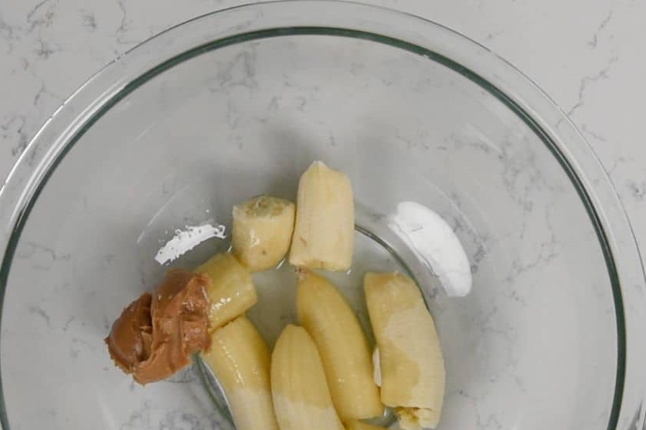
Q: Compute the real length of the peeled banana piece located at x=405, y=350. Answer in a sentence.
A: The actual length of the peeled banana piece located at x=405, y=350 is close to 8.0 cm.
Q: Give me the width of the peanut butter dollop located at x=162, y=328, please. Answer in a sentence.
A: The peanut butter dollop located at x=162, y=328 is approximately 3.8 cm in width.
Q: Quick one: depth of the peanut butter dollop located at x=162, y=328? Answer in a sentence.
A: The camera is separated from the peanut butter dollop located at x=162, y=328 by 62.0 cm.
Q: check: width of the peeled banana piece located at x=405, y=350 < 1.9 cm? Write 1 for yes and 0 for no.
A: 0
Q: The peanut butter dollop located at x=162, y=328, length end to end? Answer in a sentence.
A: The length of the peanut butter dollop located at x=162, y=328 is about 6.0 cm.
